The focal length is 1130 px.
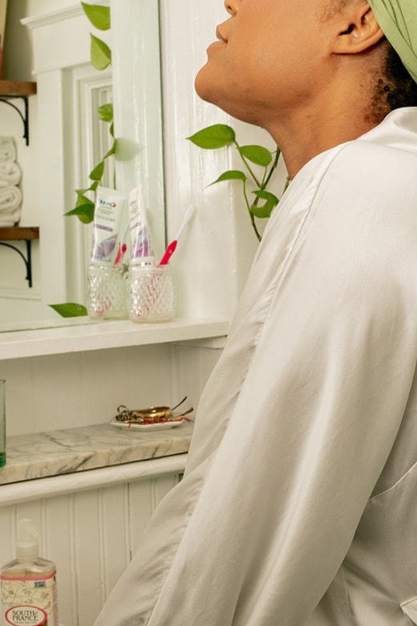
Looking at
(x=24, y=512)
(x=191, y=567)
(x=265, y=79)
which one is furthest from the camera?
(x=24, y=512)

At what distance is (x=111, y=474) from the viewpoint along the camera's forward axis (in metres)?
1.52

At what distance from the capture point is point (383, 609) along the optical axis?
889 mm

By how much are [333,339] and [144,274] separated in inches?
33.1

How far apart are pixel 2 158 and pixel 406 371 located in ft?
2.93

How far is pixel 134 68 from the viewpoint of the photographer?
170 cm

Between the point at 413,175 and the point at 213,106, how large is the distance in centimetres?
79

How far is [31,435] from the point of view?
1.59 meters

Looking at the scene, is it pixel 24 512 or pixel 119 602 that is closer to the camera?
pixel 119 602

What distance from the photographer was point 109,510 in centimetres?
157

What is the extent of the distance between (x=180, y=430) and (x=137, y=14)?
24.5 inches

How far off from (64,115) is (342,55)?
0.68 m

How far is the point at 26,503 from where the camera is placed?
1.50m

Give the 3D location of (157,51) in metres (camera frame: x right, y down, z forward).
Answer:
(-0.08, -0.40, 1.69)

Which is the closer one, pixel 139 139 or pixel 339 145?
pixel 339 145

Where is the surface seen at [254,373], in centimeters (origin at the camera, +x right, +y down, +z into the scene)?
(3, 4, 83)

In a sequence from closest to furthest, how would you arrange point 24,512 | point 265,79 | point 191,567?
point 191,567
point 265,79
point 24,512

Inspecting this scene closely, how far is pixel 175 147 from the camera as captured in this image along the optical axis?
1.69 meters

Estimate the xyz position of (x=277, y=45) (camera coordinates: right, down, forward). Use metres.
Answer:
(0.07, -0.26, 1.07)

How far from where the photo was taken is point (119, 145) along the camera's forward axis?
170cm

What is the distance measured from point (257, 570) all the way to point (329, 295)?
21 cm

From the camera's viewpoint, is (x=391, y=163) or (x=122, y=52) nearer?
(x=391, y=163)

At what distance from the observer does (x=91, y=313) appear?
5.42 feet
